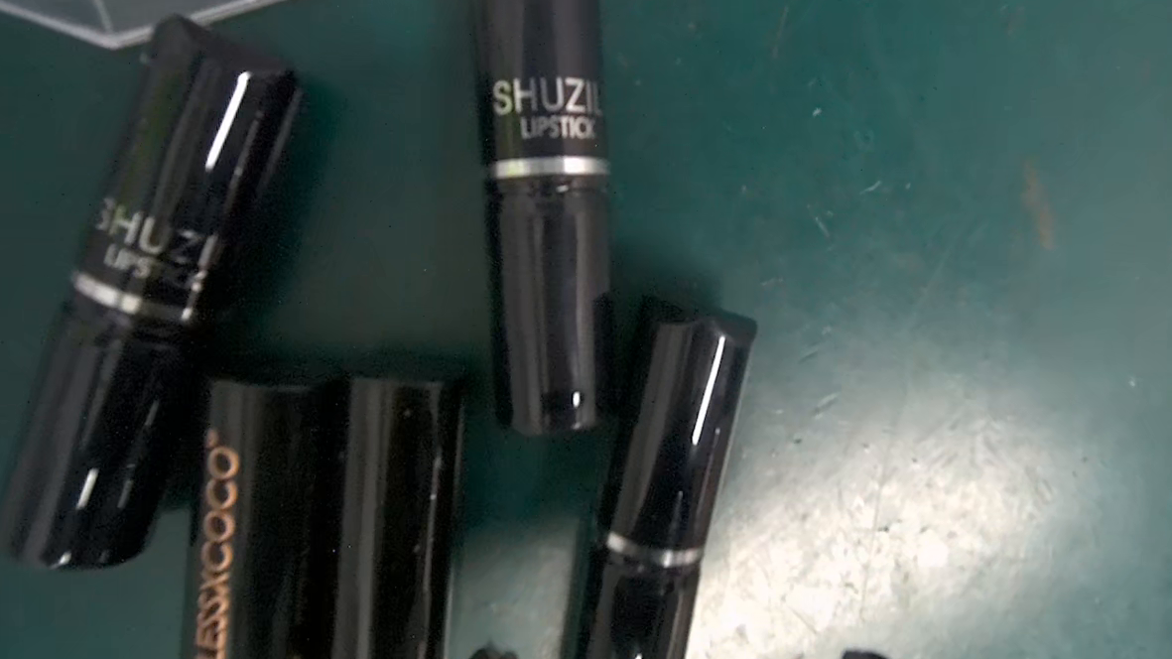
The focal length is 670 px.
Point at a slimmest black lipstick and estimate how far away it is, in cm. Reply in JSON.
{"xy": [655, 522], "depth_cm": 10.7}
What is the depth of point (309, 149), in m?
0.11
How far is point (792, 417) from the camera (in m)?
0.13
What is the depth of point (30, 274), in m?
0.10
